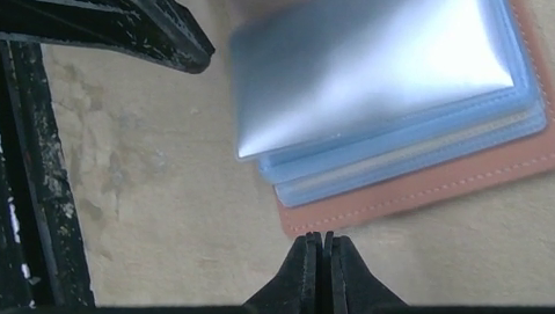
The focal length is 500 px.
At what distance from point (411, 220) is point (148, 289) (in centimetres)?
12.6

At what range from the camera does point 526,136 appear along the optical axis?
16.2 cm

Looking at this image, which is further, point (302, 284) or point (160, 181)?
point (160, 181)

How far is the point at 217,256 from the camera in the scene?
220 mm

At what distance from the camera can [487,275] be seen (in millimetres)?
172

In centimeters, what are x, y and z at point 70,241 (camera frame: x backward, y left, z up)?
(-25.7, 9.9, -4.1)

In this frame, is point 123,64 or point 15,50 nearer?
point 123,64

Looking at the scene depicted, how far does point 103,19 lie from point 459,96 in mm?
112

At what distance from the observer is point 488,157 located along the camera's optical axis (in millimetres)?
168

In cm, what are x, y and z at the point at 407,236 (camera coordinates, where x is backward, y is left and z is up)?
(-18.4, -4.8, -3.0)

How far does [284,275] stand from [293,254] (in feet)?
0.06

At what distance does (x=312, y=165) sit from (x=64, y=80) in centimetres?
13.9

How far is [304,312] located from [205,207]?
0.462ft

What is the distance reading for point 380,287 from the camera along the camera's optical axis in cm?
9.7

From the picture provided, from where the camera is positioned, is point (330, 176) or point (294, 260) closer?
point (294, 260)

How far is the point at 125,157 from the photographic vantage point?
9.31 inches

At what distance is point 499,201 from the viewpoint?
168 millimetres

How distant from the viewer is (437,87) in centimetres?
15.9

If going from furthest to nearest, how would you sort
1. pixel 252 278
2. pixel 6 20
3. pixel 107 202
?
pixel 107 202, pixel 252 278, pixel 6 20

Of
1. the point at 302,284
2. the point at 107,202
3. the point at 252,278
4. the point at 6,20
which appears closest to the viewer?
the point at 302,284

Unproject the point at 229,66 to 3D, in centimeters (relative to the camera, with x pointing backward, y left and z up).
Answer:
(-20.9, 1.9, 3.7)

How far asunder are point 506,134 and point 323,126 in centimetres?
6.1

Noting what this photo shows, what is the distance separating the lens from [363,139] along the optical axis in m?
0.17
